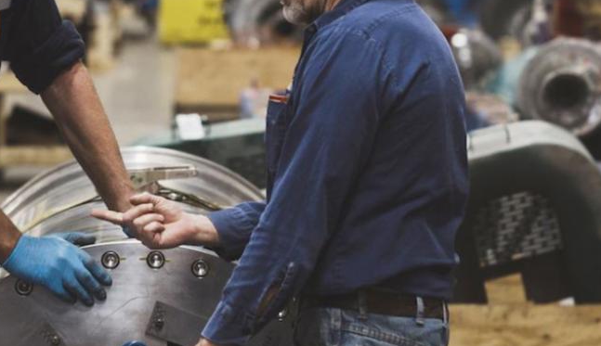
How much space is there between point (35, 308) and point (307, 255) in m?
0.55

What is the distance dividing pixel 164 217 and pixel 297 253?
0.36m

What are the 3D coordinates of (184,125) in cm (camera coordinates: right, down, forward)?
(-32, -13, 513)

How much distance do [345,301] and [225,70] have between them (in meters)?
7.08

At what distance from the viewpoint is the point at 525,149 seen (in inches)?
205

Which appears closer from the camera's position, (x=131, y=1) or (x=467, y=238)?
(x=467, y=238)

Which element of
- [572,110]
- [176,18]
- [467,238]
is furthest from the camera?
[176,18]

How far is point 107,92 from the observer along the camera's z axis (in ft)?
43.9

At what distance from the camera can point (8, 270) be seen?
10.8 feet

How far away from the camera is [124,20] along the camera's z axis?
1996cm

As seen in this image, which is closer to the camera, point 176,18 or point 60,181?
point 60,181

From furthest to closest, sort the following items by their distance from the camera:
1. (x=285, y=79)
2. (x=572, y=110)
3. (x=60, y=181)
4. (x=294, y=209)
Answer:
(x=285, y=79)
(x=572, y=110)
(x=60, y=181)
(x=294, y=209)

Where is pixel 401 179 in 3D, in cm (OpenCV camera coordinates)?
(16, 1, 308)

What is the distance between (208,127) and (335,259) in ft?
8.29

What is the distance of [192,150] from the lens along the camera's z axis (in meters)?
5.40

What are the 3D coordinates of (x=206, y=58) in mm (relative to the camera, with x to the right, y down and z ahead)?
(-506, -616, 10166)

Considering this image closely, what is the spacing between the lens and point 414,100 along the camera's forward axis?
3075 mm

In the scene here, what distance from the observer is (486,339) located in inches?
214

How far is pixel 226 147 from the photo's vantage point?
542cm

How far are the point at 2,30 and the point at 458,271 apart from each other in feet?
7.26

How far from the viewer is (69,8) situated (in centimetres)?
1107

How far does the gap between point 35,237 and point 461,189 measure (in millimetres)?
751
